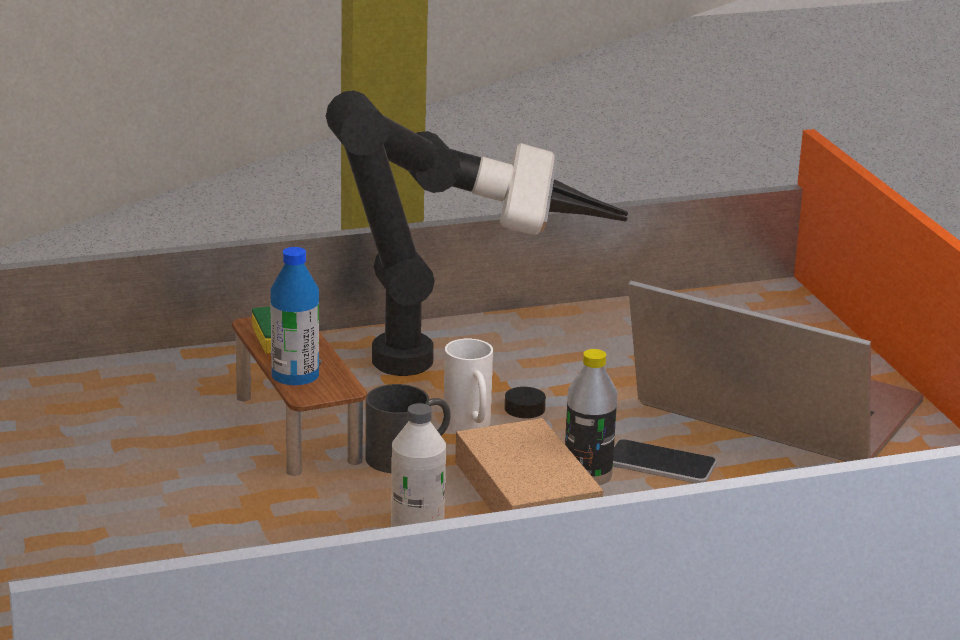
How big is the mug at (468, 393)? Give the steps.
Physical size ≈ 12.6 cm
Endpoints: (468, 339), (468, 429)
Apparent size = 429 − 339 = 90 px
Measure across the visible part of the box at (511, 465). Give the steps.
Physical size ≈ 15.2 cm
Endpoints: (463, 473), (574, 457)
Apparent size = √((574 − 463)² + (473 − 457)²) = 112 px
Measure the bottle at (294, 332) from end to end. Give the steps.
Physical size ≈ 18.7 cm
Endpoints: (294, 247), (294, 384)
Apparent size = 384 − 247 = 137 px
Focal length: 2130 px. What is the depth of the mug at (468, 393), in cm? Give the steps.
Distance = focal length × physical size ÷ apparent size = 2130 × 12.6 ÷ 90 = 298.2 cm
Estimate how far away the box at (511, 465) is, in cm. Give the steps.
Distance = focal length × physical size ÷ apparent size = 2130 × 15.2 ÷ 112 = 289.1 cm
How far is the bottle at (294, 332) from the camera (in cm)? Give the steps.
Distance = focal length × physical size ÷ apparent size = 2130 × 18.7 ÷ 137 = 290.7 cm
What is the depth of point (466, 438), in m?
2.838
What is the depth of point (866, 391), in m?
2.809
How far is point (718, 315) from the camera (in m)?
2.858
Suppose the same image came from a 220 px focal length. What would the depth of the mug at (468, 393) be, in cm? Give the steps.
Distance = focal length × physical size ÷ apparent size = 220 × 12.6 ÷ 90 = 30.8 cm
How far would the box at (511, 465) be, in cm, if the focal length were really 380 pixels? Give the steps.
Distance = focal length × physical size ÷ apparent size = 380 × 15.2 ÷ 112 = 51.6 cm
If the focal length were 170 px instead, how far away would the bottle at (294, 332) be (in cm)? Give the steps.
Distance = focal length × physical size ÷ apparent size = 170 × 18.7 ÷ 137 = 23.2 cm
